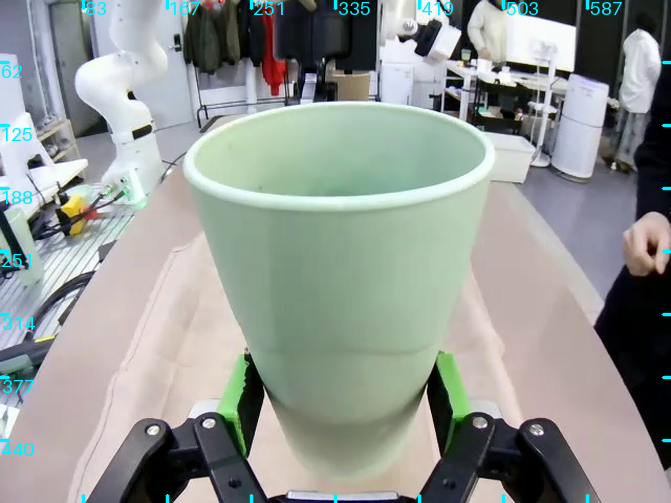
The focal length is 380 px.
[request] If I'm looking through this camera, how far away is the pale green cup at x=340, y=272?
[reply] The image puts the pale green cup at x=340, y=272 at a depth of 7 centimetres.
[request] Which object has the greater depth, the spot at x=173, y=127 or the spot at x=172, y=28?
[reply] As for the spot at x=173, y=127 and the spot at x=172, y=28, the farther away is the spot at x=173, y=127.
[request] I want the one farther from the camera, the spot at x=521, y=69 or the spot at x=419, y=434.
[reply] Of the spot at x=521, y=69 and the spot at x=419, y=434, the camera is farther from the spot at x=521, y=69.
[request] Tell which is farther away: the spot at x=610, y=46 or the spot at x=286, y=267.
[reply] Comparing the spot at x=286, y=267 and the spot at x=610, y=46, the more distant object is the spot at x=610, y=46.
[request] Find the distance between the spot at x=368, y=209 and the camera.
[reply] The image puts the spot at x=368, y=209 at a depth of 6 centimetres.
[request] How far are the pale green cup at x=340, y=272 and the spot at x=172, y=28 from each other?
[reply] The segment joining the pale green cup at x=340, y=272 and the spot at x=172, y=28 has a length of 436 centimetres.
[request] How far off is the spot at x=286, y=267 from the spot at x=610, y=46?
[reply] The spot at x=610, y=46 and the spot at x=286, y=267 sit about 483 centimetres from each other.
